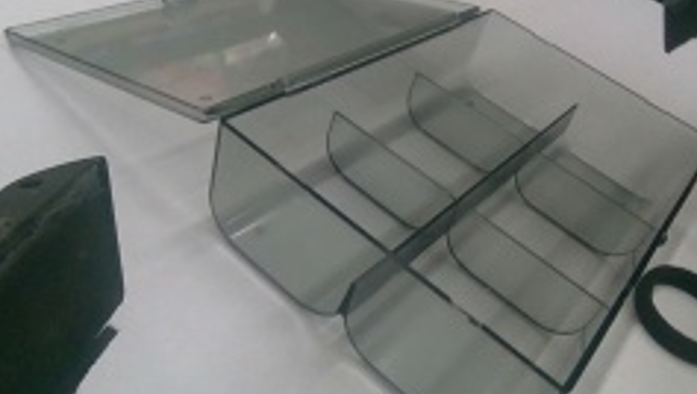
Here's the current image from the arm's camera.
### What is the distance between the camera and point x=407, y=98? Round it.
~29 cm

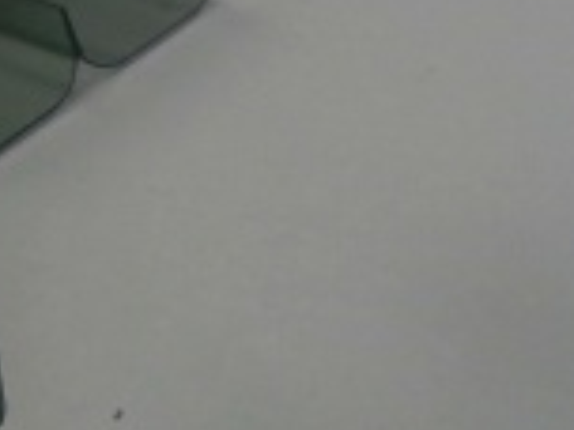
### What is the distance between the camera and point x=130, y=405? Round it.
~16 cm

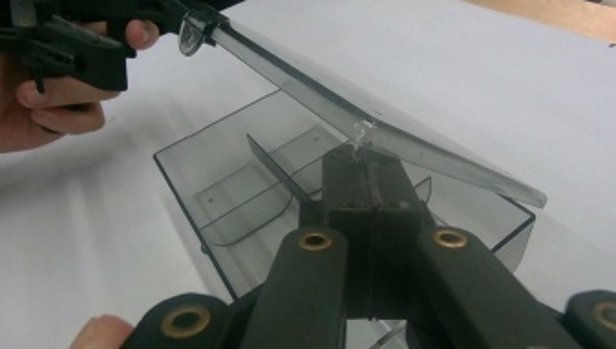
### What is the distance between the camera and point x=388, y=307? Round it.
~8 cm

